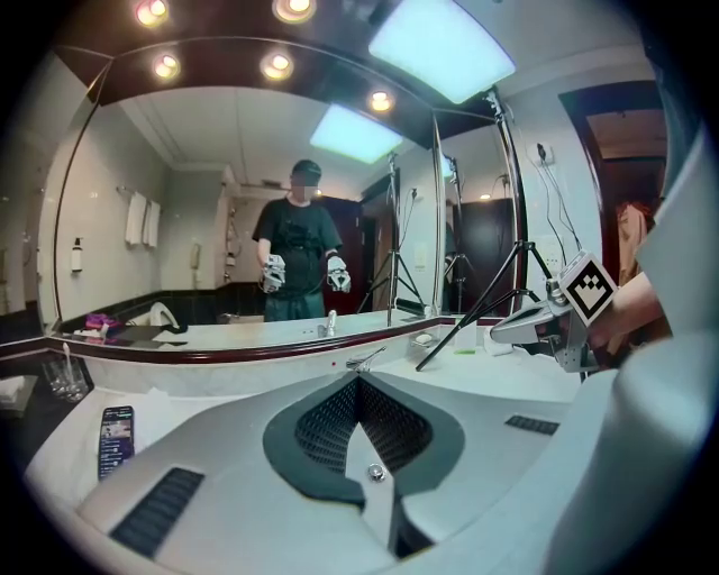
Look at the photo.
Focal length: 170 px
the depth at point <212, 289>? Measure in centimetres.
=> 136.7 centimetres.
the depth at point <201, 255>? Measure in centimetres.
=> 127.6 centimetres.
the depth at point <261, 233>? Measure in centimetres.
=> 92.0 centimetres.
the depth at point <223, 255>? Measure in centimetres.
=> 163.3 centimetres.
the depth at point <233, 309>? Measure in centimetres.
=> 200.3 centimetres.
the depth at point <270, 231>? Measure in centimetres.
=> 92.7 centimetres.
